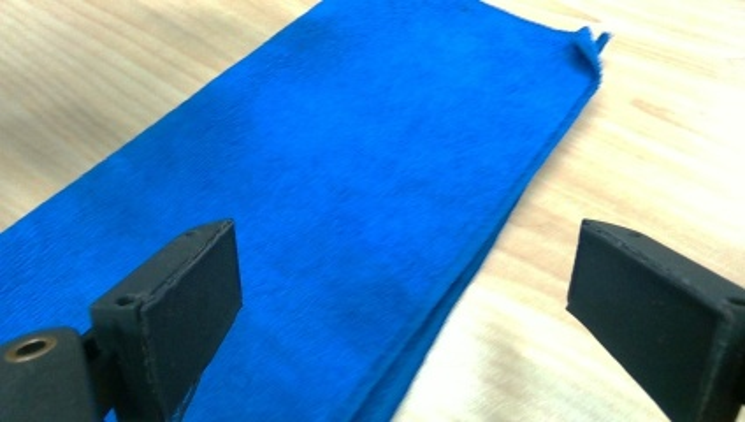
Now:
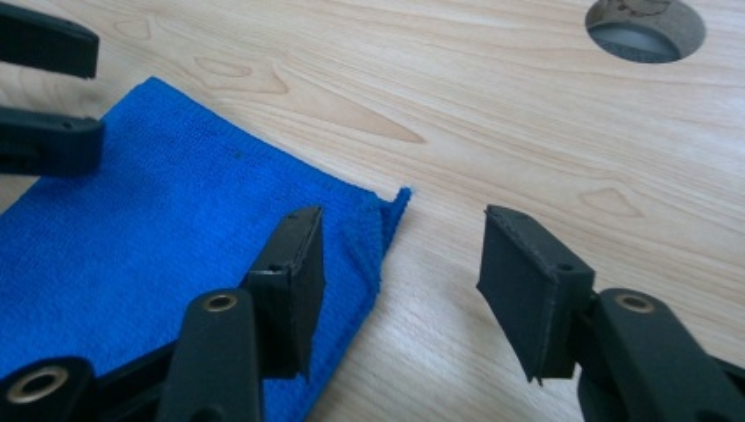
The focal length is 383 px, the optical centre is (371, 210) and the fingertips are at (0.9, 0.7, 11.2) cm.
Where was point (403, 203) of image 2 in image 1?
[603, 42]
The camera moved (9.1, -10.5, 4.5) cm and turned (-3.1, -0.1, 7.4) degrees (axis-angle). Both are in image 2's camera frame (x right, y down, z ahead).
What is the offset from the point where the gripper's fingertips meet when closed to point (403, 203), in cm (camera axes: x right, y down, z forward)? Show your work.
In image 1: (603, 42)
Lens distortion: small
With the camera's turn undone = (603, 42) rotated by (3.1, 0.1, -7.4) degrees = (585, -13)
Parallax in y = -13 - 203 = -216 px
Pixels from centre = -13 - 210 = -223 px
Depth = (focal length * move down - pixels from centre * move ahead) / parallax = (383 * (-10.5) - (-223) * 4.5) / (-216) = (-4021.5 - (-1003.5)) / (-216) = -3018 / (-216) = 14.0 cm
Right of the camera = (x - centre x) * depth / focal length = (403 - 371) * 14.0 / 383 = 1.2 cm
Down from the camera = (y - centre y) * depth / focal length = (203 - 210) * 14.0 / 383 = -0.3 cm
From the fingertips = (right, down, depth) - fingertips = (1.2, -0.3, 14.0) - (0.9, 0.7, 11.2) = (0.3, -1.0, 2.8) cm
Between the fingers? no
